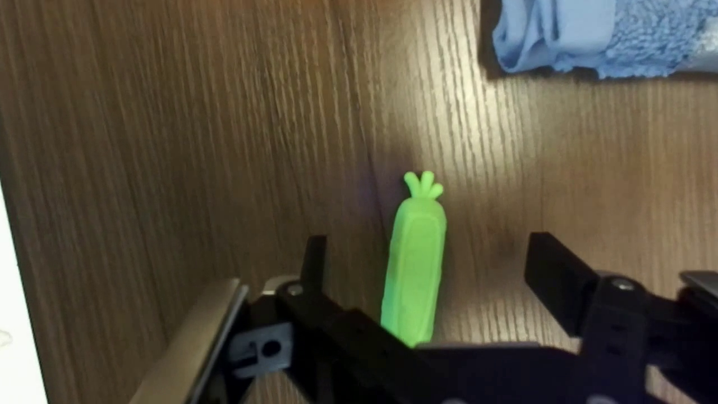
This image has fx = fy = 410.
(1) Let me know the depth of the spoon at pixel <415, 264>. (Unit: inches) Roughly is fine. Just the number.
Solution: 7
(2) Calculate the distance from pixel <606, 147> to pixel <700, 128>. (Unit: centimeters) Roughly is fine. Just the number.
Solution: 4
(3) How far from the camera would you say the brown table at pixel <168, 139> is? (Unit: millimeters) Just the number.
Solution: 179
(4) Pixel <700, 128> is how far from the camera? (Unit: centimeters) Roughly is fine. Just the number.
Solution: 18
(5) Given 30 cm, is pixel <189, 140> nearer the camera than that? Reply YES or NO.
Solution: YES
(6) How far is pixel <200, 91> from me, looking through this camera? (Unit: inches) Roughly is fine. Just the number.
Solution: 7
